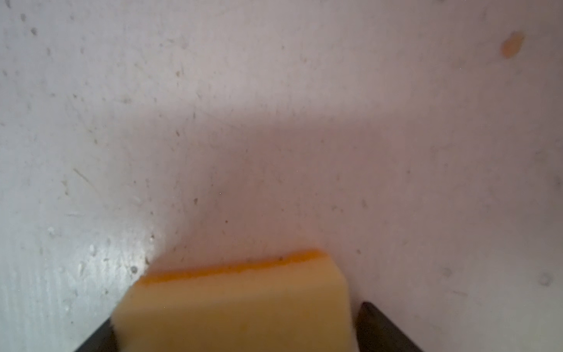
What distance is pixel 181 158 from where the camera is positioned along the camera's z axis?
3.35 inches

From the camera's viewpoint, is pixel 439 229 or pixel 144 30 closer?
pixel 144 30

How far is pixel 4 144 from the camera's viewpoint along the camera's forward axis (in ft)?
0.246

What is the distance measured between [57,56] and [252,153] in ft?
0.230

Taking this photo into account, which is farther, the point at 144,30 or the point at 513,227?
the point at 513,227

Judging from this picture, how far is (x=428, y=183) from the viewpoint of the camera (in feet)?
0.320

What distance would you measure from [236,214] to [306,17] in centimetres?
6.5

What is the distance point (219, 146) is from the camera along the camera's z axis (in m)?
0.086

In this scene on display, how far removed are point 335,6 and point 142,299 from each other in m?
0.104

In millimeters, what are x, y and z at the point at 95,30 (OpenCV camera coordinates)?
(-60, -44, 74)

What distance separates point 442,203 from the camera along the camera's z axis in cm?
10.0

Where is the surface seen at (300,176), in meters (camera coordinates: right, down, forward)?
(0.006, 0.000, 0.092)

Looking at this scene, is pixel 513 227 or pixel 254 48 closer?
pixel 254 48

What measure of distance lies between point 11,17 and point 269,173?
0.317ft

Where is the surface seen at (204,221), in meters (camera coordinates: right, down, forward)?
(-0.028, 0.015, 0.091)

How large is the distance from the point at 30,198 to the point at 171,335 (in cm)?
6.8

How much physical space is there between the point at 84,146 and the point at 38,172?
19 millimetres

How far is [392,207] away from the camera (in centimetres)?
9.8

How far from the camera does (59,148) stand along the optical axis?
0.078 meters

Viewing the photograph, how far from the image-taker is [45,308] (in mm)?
88

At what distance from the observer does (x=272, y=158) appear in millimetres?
89
